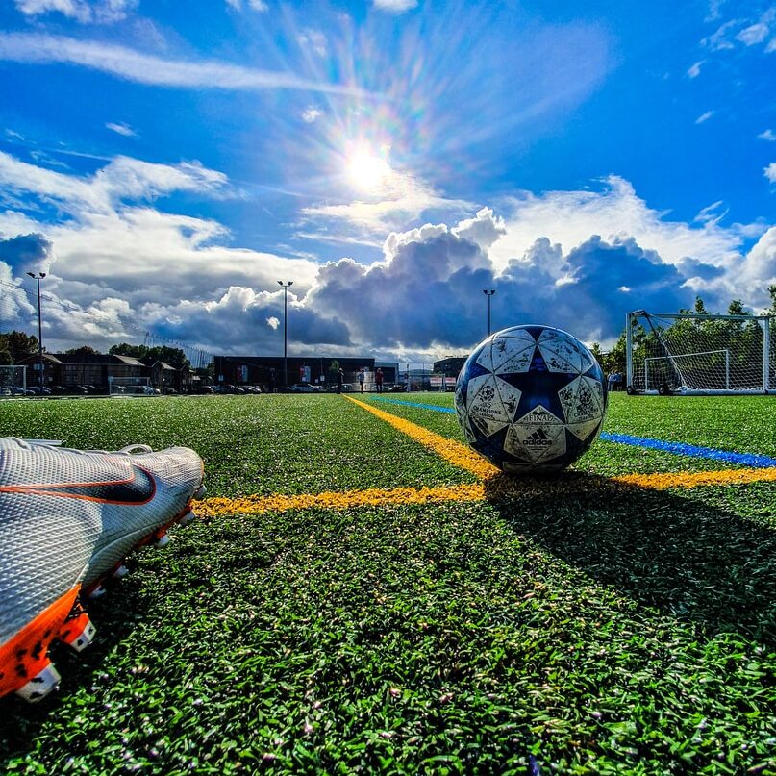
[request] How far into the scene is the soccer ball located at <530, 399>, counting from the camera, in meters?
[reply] about 0.809 m
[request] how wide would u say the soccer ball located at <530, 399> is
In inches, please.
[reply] about 8.7 in
